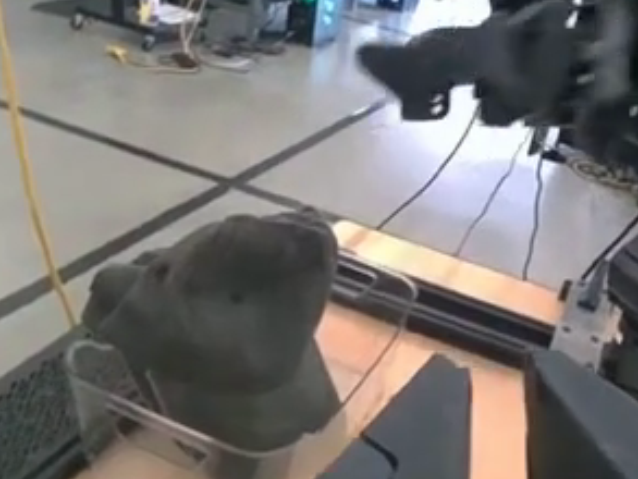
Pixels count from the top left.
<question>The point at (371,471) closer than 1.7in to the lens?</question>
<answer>No.</answer>
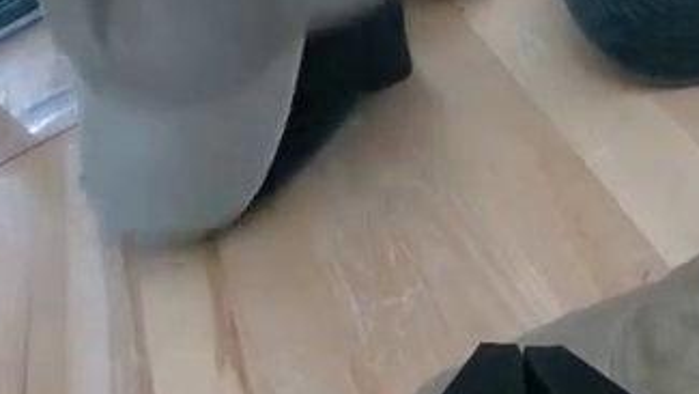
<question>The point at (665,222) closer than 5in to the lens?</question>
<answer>No.</answer>
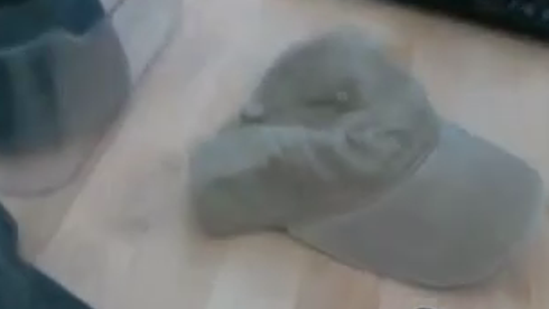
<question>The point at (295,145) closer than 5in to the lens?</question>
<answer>No.</answer>
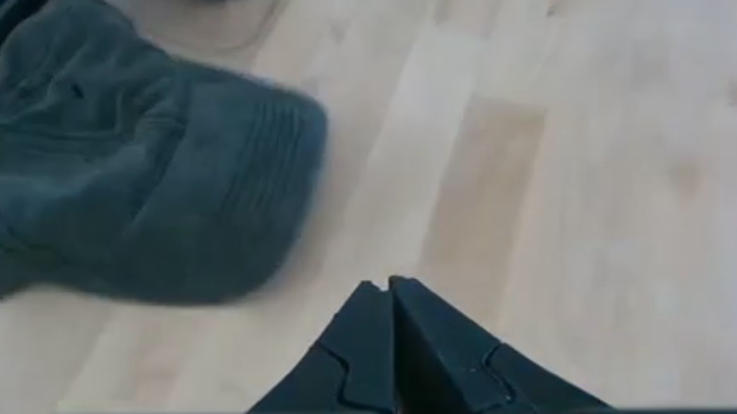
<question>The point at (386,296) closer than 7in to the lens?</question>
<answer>Yes.</answer>
